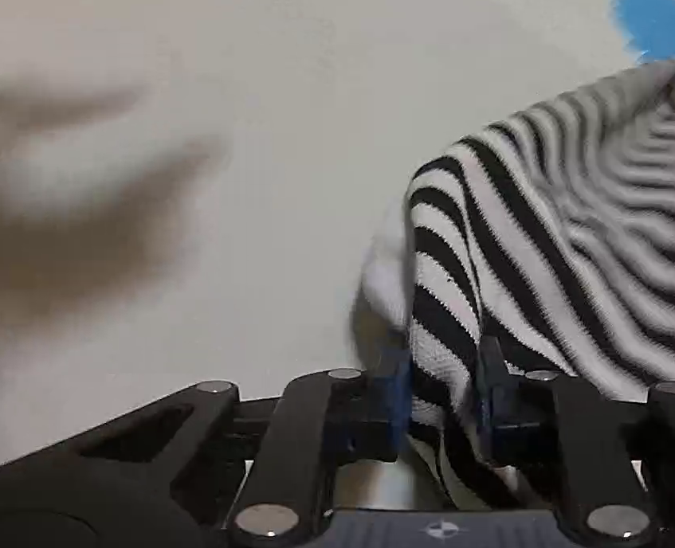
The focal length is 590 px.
Who's closer to the camera, point (186, 422) or point (96, 130)?
Answer: point (186, 422)
closer one? point (233, 0) / point (352, 321)
Answer: point (352, 321)
What is the range offset of point (119, 9) behind point (9, 485)? I need it in m. Leave out the unit.
Answer: 0.242
For this image, is point (104, 69) less than 0.5 metres away from the camera? Write 1 for yes and 0 for no.
Answer: 1
